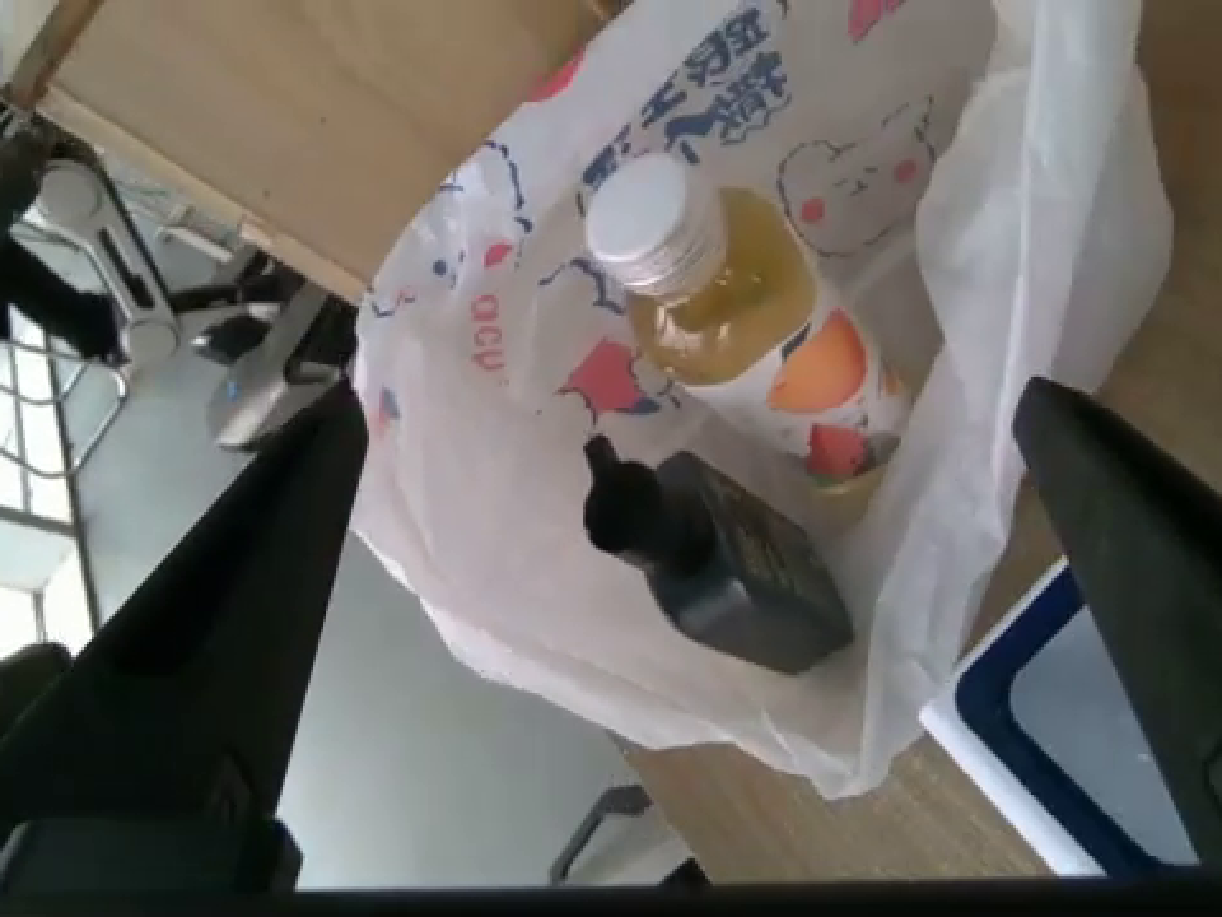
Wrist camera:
Q1. How wide must the gripper open to fit around the cap at (655, 220)?
A1. 4.4cm.

Q2. From this vantage point, how far off is the bottle at (739, 582)?
A2. 27.2cm.

Q3. How far away from the viewer does the cap at (655, 220) sit?
A3. 24.5cm.

